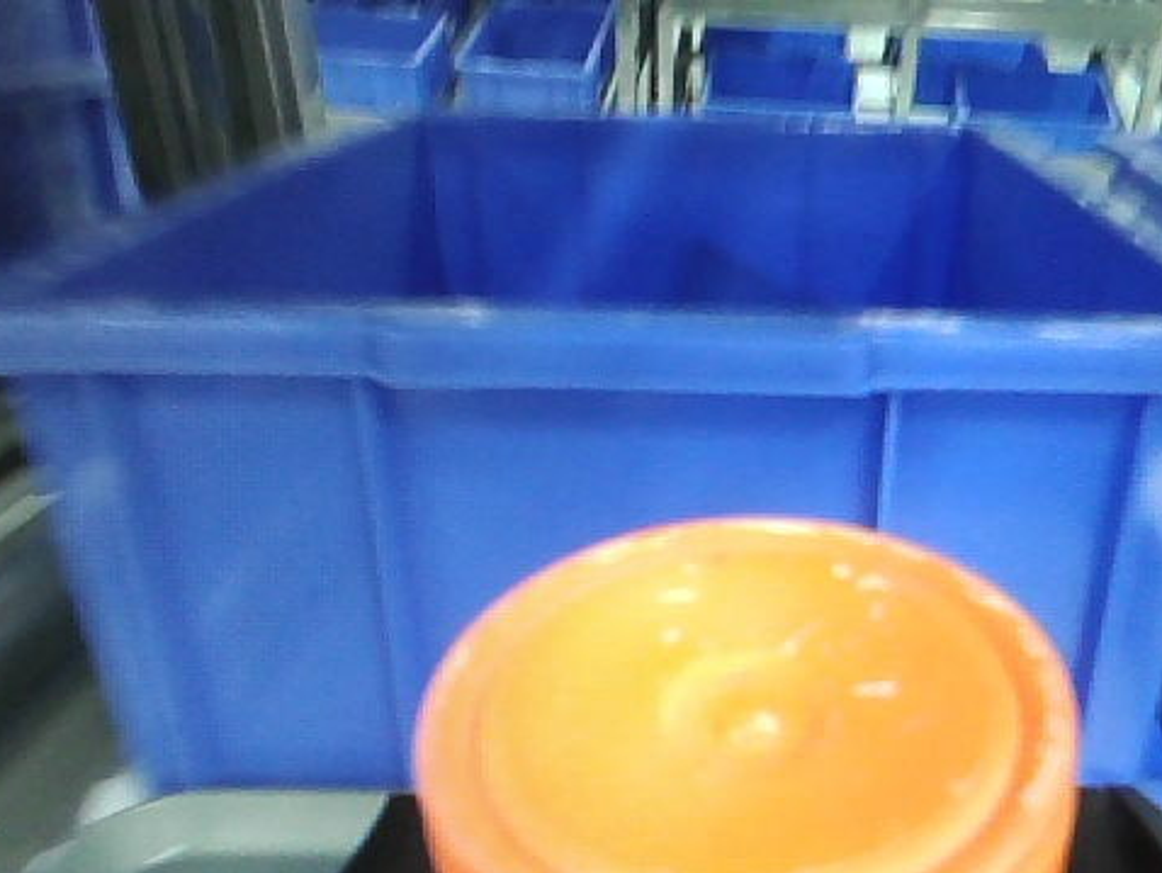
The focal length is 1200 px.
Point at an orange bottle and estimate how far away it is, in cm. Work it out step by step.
Location: (749, 764)
Opposite edges: (431, 842), (1068, 842)
Span in the image = 1068 - 431 = 637 px
True span: about 4.2 cm
Depth = focal length * true span / span in the image = 1200 * 4.2 / 637 = 7.9 cm
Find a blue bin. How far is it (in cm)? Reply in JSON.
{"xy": [591, 329], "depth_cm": 30.8}
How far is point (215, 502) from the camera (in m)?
0.34
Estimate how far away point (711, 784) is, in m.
0.08
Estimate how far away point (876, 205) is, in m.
0.73
